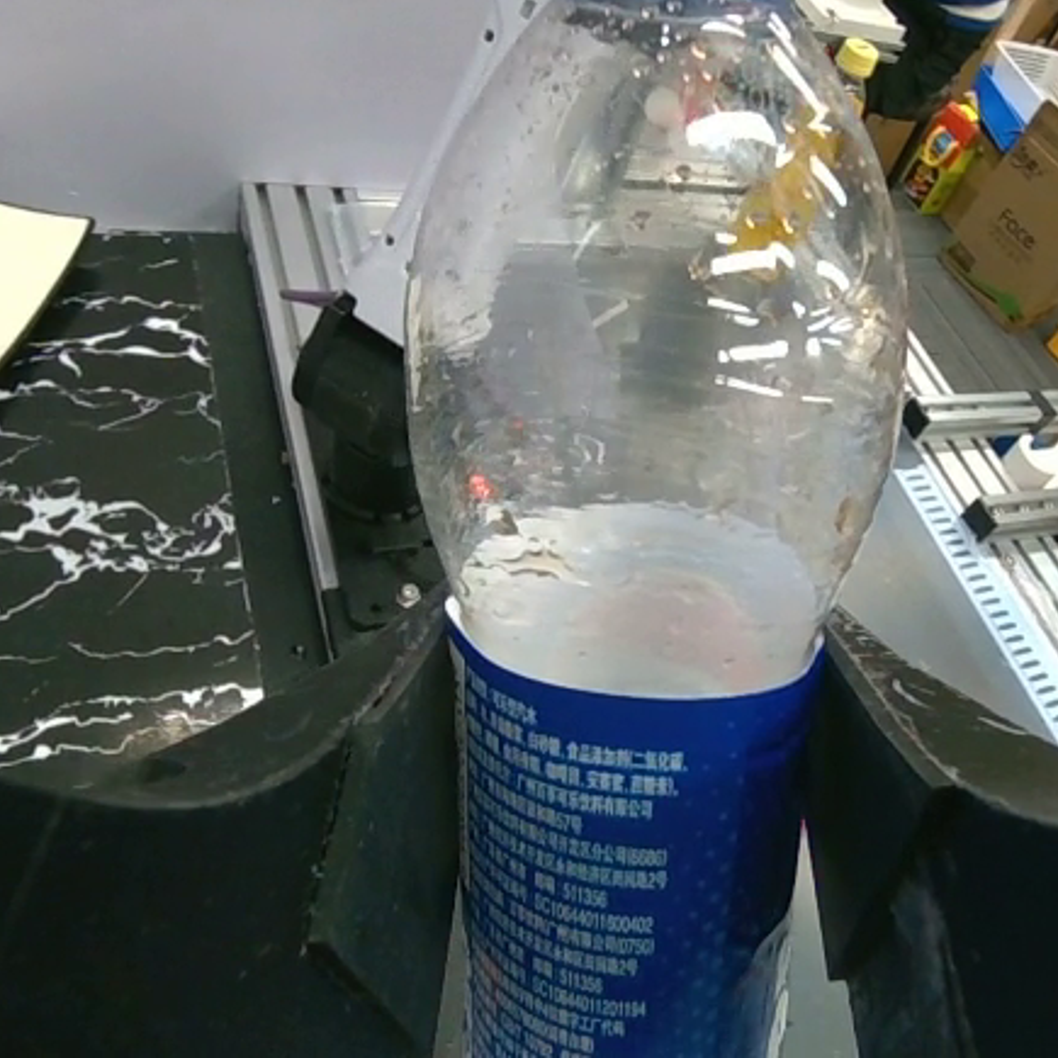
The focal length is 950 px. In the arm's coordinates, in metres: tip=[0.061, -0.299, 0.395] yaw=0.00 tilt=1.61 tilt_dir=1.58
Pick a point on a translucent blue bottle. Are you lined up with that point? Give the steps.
Translucent blue bottle: at (657, 314)
Spot straight below the gripper: (640, 606)
Gap right in the image ≈ -0.018 m
Gap up in the image ≈ -0.012 m (measured in the arm's xy plane; from this camera angle, the point appears above the landing spot)
Image right, in the arm's axes = (cos(yaw), sin(yaw)) = (cos(0.00), sin(0.00)) = (1.000, 0.000)
Image up, in the arm's axes = (-sin(yaw), cos(yaw)) = (0.000, 1.000)
Move = gap right * image right + gap up * image up = -0.018 * (1.000, 0.000) + (-0.012) * (0.000, 1.000) = (-0.018, -0.012) m
New position = tip + move = (0.061, -0.299) + (-0.018, -0.012) = (0.043, -0.311) m
Length of the move = sqrt((-0.018)^2 + (-0.012)^2) = 0.022 m
Lined up (within 0.02 m)? 0.022 >= 0.02, so no
